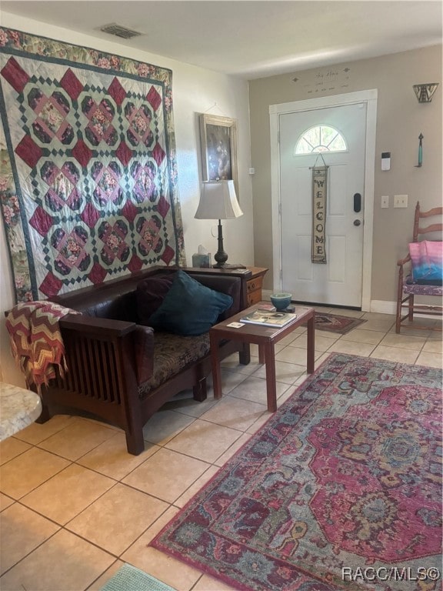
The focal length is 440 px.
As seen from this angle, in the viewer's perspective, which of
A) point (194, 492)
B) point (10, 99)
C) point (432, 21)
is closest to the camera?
point (194, 492)

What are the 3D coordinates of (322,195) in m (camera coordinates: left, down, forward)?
(-1.03, -1.02, 4.52)

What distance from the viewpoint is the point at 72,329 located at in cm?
232

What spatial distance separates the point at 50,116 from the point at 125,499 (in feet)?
7.38

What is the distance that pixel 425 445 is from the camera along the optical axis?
227cm

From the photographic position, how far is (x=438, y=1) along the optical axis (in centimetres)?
269

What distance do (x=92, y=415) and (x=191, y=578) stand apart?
1.37 m

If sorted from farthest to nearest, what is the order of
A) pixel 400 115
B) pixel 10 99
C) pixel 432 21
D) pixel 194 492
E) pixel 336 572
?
pixel 400 115, pixel 432 21, pixel 10 99, pixel 194 492, pixel 336 572

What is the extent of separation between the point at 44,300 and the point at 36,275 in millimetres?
189

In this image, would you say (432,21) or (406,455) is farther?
(432,21)

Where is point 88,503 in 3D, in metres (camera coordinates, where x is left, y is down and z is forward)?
(0.60, 0.94, 2.00)

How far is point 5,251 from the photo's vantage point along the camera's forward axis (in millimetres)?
2572

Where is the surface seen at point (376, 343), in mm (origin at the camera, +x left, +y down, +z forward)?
(-1284, 398, 3674)

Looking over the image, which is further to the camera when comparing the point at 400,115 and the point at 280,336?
the point at 400,115

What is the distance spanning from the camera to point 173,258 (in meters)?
3.86

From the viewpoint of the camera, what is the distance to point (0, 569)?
169cm

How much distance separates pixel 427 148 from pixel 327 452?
2939 mm

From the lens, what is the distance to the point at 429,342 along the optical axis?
11.9 feet

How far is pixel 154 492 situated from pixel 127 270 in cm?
179

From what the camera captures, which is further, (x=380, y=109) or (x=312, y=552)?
(x=380, y=109)

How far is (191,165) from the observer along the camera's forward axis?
3.99 meters

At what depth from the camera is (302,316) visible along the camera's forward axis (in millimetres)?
2947

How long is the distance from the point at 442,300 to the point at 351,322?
0.82m
